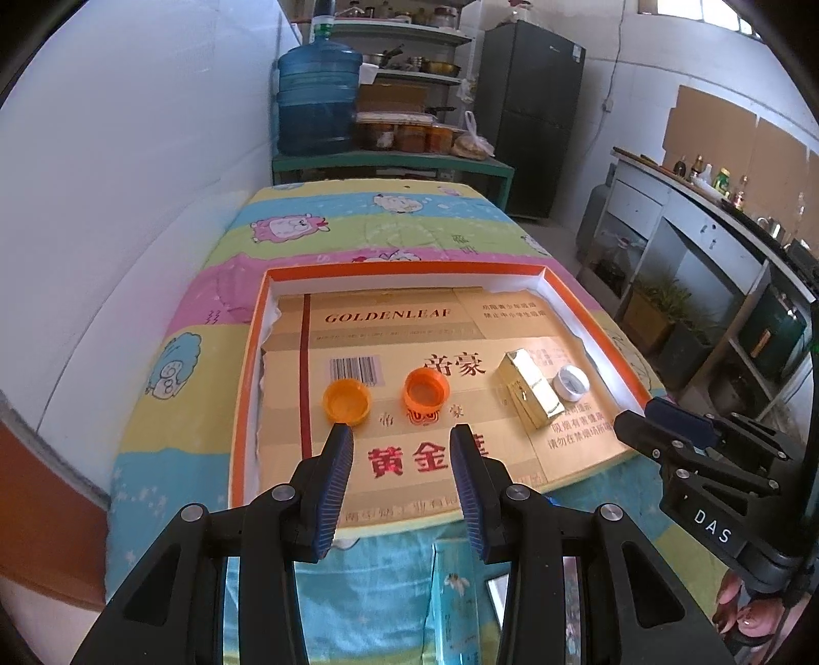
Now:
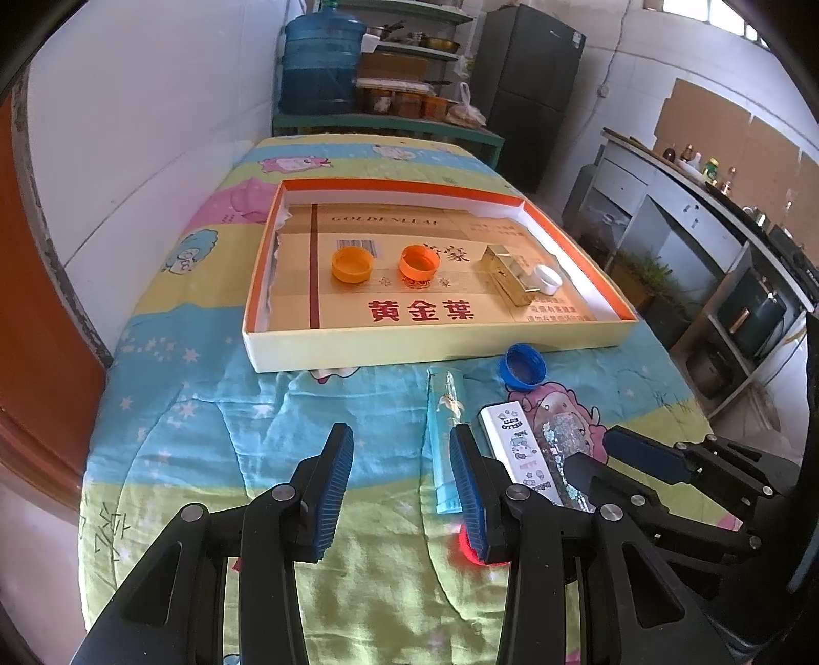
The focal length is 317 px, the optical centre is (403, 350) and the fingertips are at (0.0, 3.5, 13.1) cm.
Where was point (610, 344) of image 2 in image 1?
[637, 453]
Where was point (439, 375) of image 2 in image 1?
[446, 551]
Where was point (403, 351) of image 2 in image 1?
[407, 517]
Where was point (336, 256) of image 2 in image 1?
[328, 391]
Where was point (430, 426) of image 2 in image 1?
[434, 605]
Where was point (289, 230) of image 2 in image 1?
[276, 346]
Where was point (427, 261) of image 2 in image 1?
[435, 390]
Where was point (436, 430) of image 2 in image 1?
[440, 610]
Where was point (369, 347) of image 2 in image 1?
[369, 515]
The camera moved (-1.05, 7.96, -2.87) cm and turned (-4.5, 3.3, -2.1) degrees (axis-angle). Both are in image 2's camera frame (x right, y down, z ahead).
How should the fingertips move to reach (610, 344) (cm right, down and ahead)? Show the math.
Match in image 1: (637, 453)
Lens distortion: too large to triangulate
Depth ≈ 23.8 cm
Right of the camera ≈ 18.4 cm
Down from the camera ≈ -0.6 cm
Offset = (right, down, depth) − fingertips = (18.4, -0.6, 23.8) − (0.0, 3.5, 13.1) = (18.4, -4.1, 10.7) cm
Would closing now pinch that exact spot? no
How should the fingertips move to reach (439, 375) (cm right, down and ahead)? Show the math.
Match in image 1: (446, 551)
Lens distortion: too large to triangulate
Depth ≈ 17.7 cm
Right of the camera = (x − centre x) × depth ÷ focal length = (439 − 403) × 17.7 ÷ 317 = 2.0 cm
Down from the camera = (y − centre y) × depth ÷ focal length = (375 − 350) × 17.7 ÷ 317 = 1.4 cm
Offset = (right, down, depth) − fingertips = (2.0, 1.4, 17.7) − (0.0, 3.5, 13.1) = (2.0, -2.1, 4.6) cm
Would closing now pinch that exact spot? no
